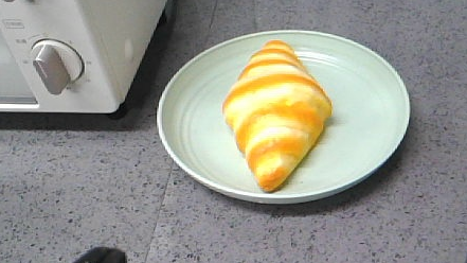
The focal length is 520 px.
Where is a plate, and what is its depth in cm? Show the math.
Pixel: (366, 126)
Edges: (157, 116), (409, 116)
Apparent size = 409 − 157 = 252 px
True size ≈ 19.2 cm
Depth = focal length × true size ÷ apparent size = 520 × 19.2 ÷ 252 = 39.6 cm
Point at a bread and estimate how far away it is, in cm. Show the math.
Pixel: (277, 108)
Edges: (236, 143), (316, 81)
Apparent size = √((316 − 236)² + (143 − 81)²) = 101 px
True size ≈ 7.6 cm
Depth = focal length × true size ÷ apparent size = 520 × 7.6 ÷ 101 = 39.1 cm
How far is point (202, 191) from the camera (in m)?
0.386
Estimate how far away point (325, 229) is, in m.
0.356
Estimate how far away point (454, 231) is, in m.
0.349
